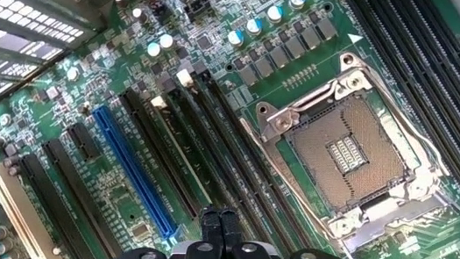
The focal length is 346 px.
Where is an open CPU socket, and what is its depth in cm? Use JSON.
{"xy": [351, 150], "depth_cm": 20.1}
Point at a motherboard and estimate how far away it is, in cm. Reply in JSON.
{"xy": [202, 50], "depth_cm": 21.2}
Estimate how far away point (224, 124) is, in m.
0.211
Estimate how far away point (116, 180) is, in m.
0.224
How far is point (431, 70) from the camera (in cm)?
19.3
